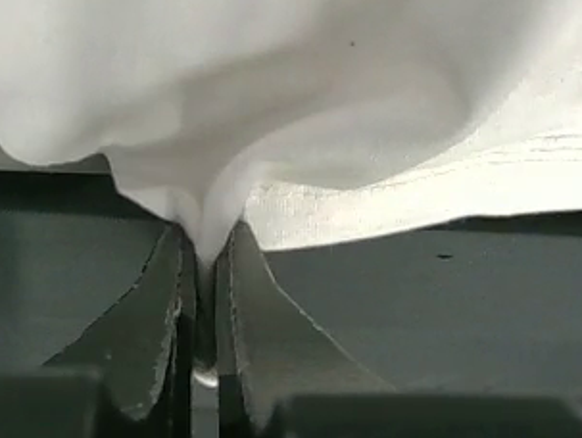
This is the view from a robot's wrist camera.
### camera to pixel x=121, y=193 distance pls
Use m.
0.135

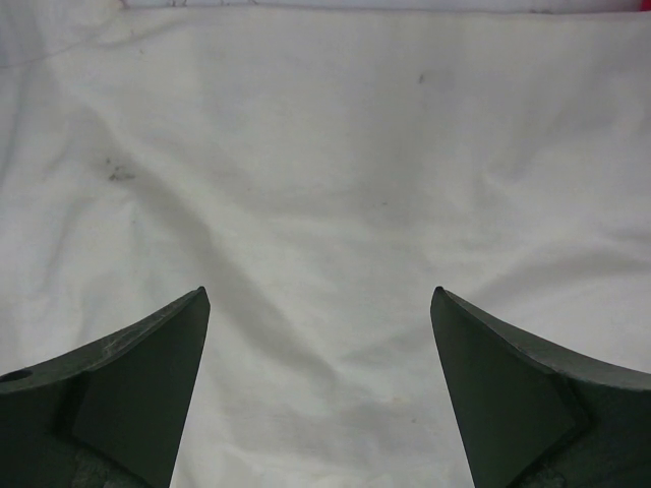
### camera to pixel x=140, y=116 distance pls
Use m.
0.261

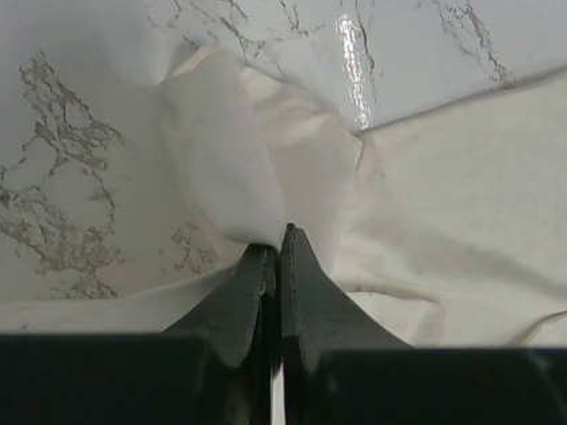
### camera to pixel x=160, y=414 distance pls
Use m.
0.033

